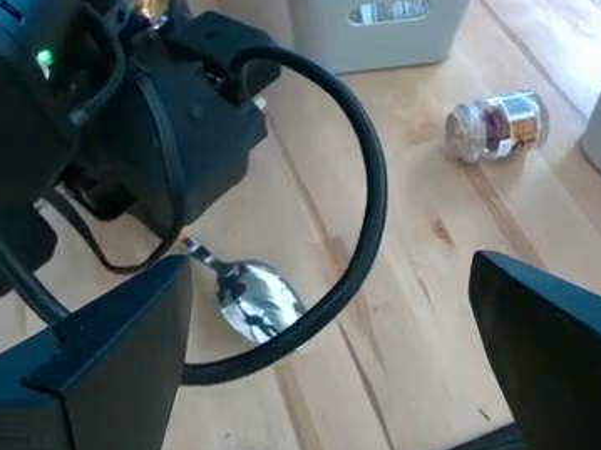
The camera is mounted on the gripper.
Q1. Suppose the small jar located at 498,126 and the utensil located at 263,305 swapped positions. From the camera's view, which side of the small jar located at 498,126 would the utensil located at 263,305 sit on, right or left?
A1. right

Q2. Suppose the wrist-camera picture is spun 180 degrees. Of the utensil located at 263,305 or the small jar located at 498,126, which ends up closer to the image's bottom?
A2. the small jar

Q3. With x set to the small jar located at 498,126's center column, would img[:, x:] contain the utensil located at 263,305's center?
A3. no

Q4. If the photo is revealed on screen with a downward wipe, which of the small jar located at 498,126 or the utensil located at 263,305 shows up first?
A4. the small jar

